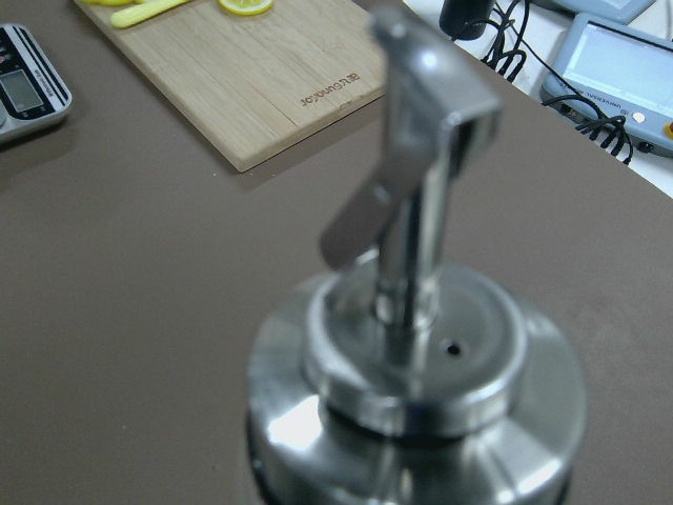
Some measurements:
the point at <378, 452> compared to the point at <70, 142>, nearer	point at <378, 452>
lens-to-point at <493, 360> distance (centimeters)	12.0
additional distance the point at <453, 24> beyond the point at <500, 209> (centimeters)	29.0
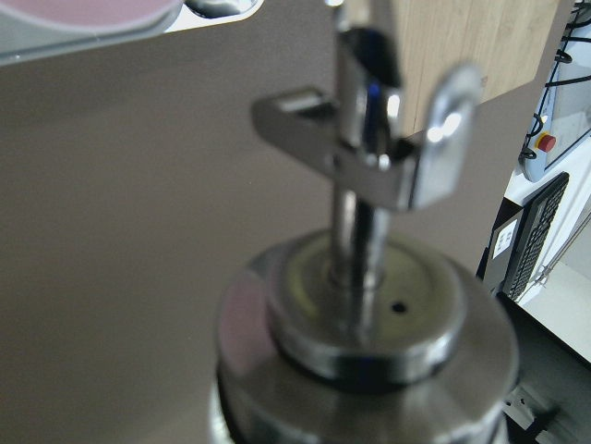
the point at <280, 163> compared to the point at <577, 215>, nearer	point at <280, 163>
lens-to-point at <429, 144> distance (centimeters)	9.9
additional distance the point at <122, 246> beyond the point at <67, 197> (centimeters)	4.0
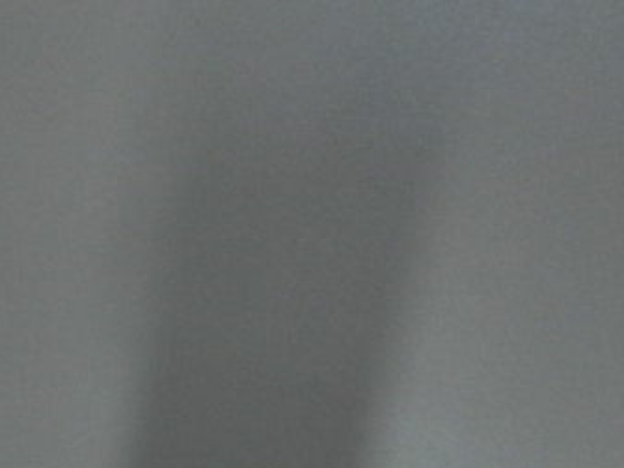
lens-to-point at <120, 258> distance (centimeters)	34.8
